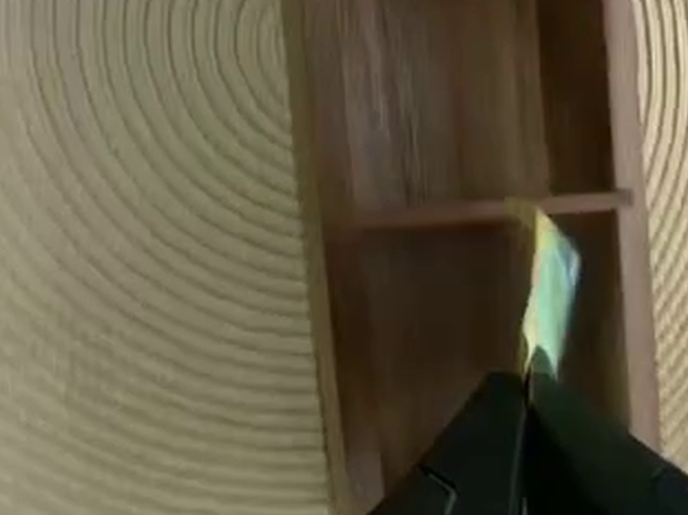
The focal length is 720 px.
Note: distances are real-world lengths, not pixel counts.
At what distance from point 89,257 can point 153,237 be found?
16 millimetres

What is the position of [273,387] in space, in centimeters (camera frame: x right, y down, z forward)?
(-1.9, 3.6, 20.5)

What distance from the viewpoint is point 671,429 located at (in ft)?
0.718

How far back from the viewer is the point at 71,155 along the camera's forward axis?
198 mm

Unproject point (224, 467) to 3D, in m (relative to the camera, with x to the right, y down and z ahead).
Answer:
(-0.032, 0.058, 0.203)

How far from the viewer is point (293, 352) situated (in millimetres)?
205

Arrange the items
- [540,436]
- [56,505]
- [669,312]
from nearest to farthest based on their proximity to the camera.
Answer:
[540,436]
[56,505]
[669,312]

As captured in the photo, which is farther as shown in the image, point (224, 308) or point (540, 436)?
point (224, 308)

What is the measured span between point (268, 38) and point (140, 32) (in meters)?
0.032

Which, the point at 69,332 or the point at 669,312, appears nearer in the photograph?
the point at 69,332

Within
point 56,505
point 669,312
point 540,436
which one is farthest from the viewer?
point 669,312

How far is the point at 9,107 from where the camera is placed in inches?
7.75

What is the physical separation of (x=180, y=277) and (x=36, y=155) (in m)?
0.046

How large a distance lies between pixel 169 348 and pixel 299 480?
5.1 cm

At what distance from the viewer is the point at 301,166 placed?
0.197m

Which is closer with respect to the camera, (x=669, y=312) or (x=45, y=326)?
(x=45, y=326)

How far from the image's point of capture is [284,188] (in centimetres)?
20.5

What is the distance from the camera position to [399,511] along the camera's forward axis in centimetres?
6.4

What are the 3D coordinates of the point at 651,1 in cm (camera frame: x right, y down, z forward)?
(9.8, -8.2, 21.9)

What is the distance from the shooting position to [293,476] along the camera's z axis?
8.06 inches

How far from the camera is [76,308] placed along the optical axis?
198 mm

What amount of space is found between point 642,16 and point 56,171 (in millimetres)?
177
